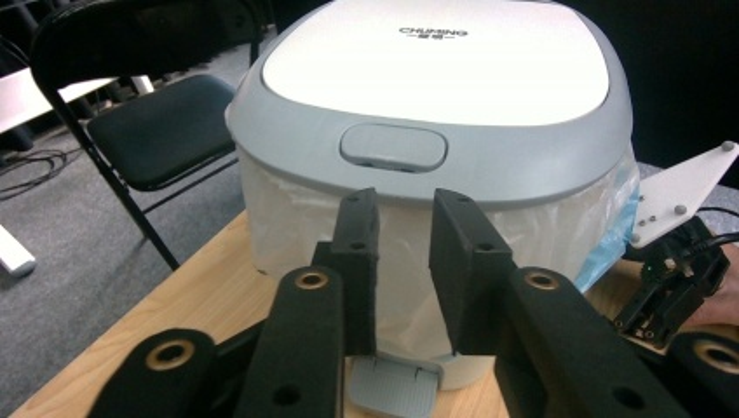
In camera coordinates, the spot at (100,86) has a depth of 153.5 centimeters.
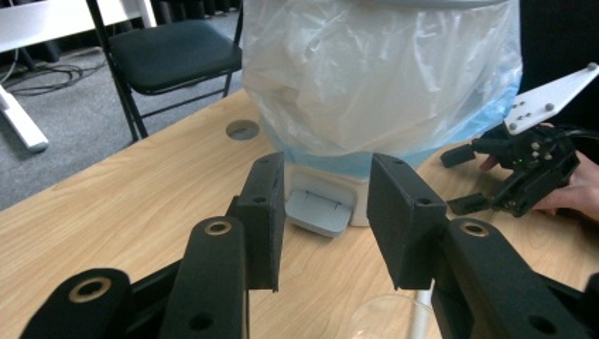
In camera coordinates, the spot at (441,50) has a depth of 17.8 centimeters.
